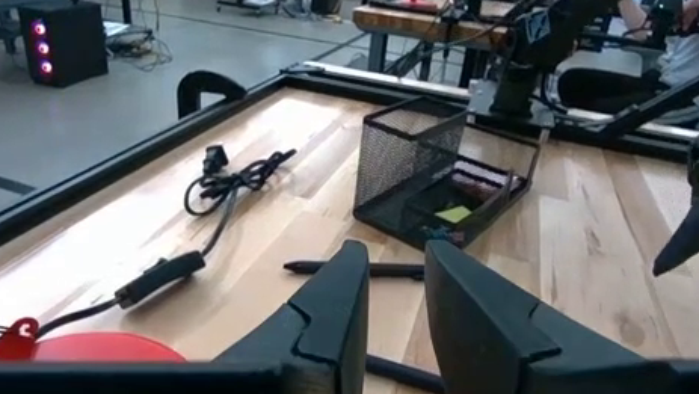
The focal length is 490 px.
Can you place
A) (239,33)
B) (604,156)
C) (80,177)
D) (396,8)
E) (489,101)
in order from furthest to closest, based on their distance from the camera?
1. (239,33)
2. (396,8)
3. (489,101)
4. (604,156)
5. (80,177)

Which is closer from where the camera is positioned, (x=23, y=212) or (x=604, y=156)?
(x=23, y=212)

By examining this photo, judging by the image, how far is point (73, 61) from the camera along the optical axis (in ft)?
10.022

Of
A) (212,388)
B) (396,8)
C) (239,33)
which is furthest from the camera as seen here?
(239,33)

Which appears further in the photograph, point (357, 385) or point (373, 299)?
point (373, 299)

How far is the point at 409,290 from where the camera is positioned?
0.368 meters

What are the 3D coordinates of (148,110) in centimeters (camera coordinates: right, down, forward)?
(-114.0, -48.9, 277.5)

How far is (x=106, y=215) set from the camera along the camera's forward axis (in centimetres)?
42.6

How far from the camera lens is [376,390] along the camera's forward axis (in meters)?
0.285

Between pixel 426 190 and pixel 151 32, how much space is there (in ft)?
12.303

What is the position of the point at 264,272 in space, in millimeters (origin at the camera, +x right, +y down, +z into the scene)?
(-65, 58, 378)

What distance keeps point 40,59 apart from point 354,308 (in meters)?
3.540

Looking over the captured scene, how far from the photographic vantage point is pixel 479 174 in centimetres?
54.9

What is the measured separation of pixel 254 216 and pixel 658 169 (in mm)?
509

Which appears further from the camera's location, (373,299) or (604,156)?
(604,156)

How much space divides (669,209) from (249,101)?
54.3 cm

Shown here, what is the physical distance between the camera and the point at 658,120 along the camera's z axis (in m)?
0.713

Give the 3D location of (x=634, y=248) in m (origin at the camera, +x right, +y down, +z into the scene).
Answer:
(0.260, 0.047, 0.440)

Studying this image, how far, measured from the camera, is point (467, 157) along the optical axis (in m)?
0.572

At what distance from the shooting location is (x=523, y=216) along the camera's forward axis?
0.482 metres

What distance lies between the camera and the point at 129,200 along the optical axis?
45.2cm

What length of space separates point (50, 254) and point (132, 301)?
10.2cm

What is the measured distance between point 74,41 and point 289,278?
3.291m
